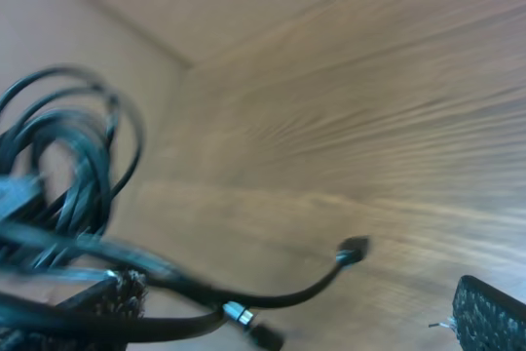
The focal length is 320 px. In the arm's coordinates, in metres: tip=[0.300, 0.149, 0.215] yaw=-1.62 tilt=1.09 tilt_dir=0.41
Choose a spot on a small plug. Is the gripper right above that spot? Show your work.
Small plug: pixel (354, 250)
Where the gripper would land: (489, 323)
Error right in the image ≈ -0.120 m
Error up in the image ≈ 0.078 m
Image right, in the arm's axes = (cos(yaw), sin(yaw)) = (cos(-1.62), sin(-1.62)) = (-0.049, -0.999)
Image up, in the arm's axes = (-sin(yaw), cos(yaw)) = (0.999, -0.049)
Move = error right × image right + error up × image up = -0.120 × (-0.049, -0.999) + 0.078 × (0.999, -0.049) = (0.084, 0.116) m
Goal = tip + move = (0.300, 0.149) + (0.084, 0.116) = (0.384, 0.265) m
Length of the move = √(0.084² + 0.116²) = 0.143 m
Lined up (within 0.02 m)? 0.143 ≥ 0.02, so no
